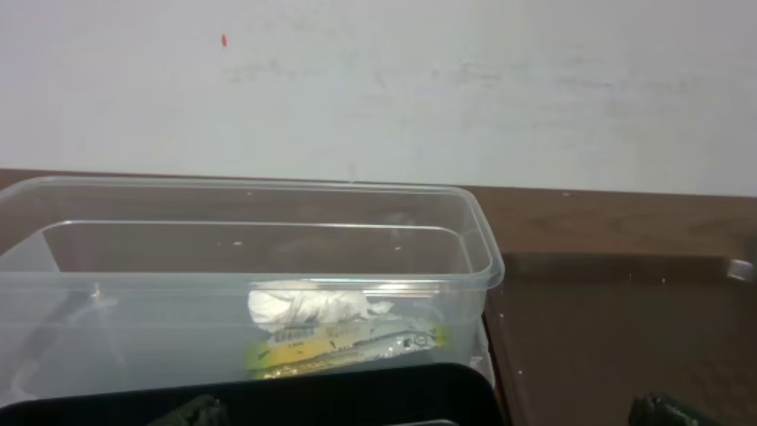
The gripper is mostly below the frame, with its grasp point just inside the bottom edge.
> Relative to the hand, does the brown tray @ (617, 327) fall on the left or right?
Right.
> tcp to the brown tray @ (617, 327) along the approach axis, how far
I need it in cm. Roughly is fine.
24 centimeters.
